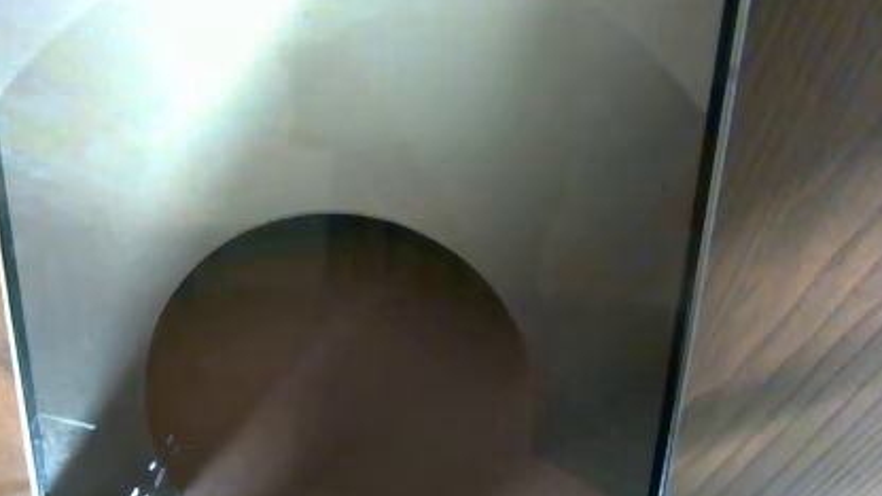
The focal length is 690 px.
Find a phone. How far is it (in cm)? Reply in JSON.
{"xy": [353, 164], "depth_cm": 7.3}
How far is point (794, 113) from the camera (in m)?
0.149
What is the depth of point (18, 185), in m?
0.075
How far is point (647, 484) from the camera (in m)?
0.084
